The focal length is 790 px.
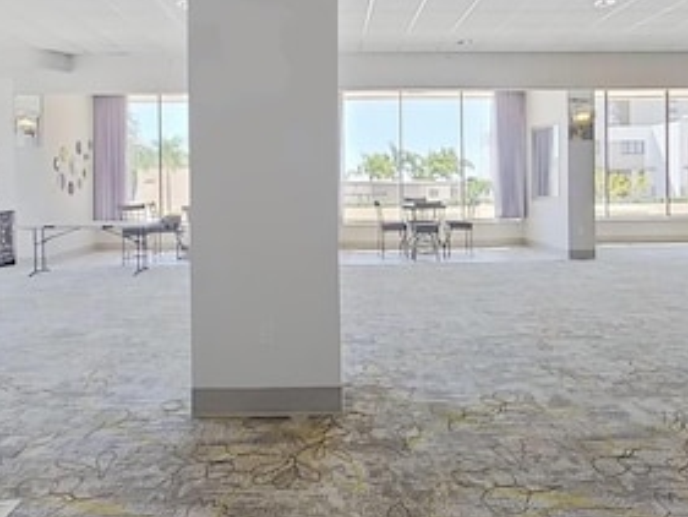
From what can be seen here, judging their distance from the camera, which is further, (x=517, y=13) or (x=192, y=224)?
(x=517, y=13)

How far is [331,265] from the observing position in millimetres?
4086

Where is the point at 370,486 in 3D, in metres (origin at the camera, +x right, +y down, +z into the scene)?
(0.11, 0.90, 3.25)

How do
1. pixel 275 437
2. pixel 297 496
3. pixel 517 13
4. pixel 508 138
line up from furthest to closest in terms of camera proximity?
pixel 508 138
pixel 517 13
pixel 275 437
pixel 297 496

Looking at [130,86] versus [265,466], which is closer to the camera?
[265,466]

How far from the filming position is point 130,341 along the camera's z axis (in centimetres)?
620

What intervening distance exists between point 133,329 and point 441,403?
3.27m

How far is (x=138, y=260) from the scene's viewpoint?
39.7ft

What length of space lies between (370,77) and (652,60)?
431 cm

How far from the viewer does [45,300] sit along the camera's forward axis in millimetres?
8465

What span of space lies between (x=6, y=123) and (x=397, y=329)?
839 centimetres

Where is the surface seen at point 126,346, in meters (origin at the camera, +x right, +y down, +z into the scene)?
(-1.64, 0.65, 6.01)

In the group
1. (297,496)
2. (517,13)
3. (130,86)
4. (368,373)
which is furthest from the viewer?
(130,86)

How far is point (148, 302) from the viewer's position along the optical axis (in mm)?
8200

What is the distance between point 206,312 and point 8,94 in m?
9.53

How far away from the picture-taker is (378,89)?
38.6ft

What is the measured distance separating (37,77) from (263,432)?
374 inches

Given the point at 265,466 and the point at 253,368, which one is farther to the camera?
the point at 253,368

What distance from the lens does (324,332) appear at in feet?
13.5

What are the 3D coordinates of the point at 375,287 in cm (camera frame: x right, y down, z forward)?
(36, 32, 906)

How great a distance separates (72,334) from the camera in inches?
257

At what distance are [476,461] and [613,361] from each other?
2.23m

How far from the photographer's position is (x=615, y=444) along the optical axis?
12.3 ft
